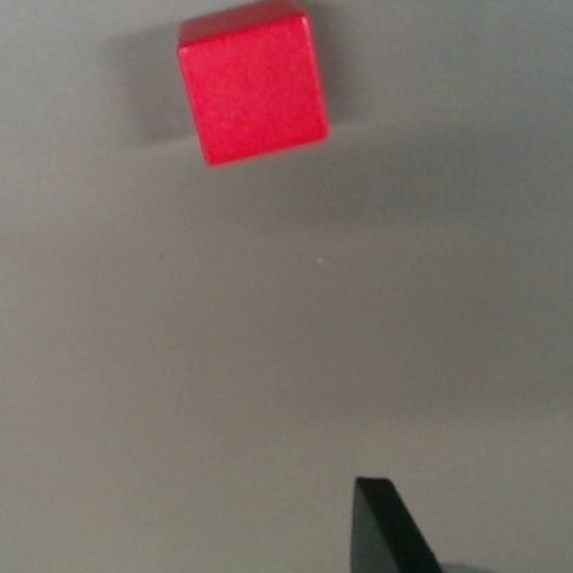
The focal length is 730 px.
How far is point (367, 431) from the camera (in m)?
0.405
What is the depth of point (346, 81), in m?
0.324
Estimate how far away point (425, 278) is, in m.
0.364
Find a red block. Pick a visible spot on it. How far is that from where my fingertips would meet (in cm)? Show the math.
Where the fingertips would meet: pixel (138, 520), depth ≈ 16.4 cm
Red block: pixel (247, 59), depth ≈ 27.1 cm
Forward = object depth - fingertip depth = 27.1 - 16.4 = 10.7 cm
Right of the fingertips ≈ 3.4 cm
Down from the fingertips ≈ -13.1 cm
Straight-line distance = √(forward² + right² + down²) = √(10.7² + 3.4² + (-13.1)²) = 17.3 cm
